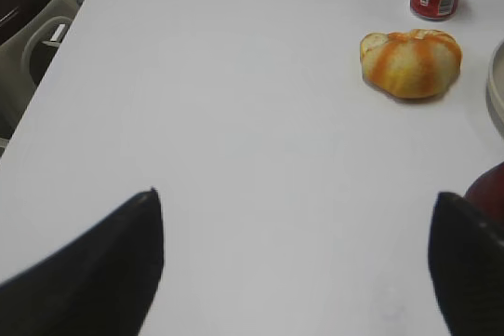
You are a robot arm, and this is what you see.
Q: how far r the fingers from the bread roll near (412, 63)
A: 35.6 cm.
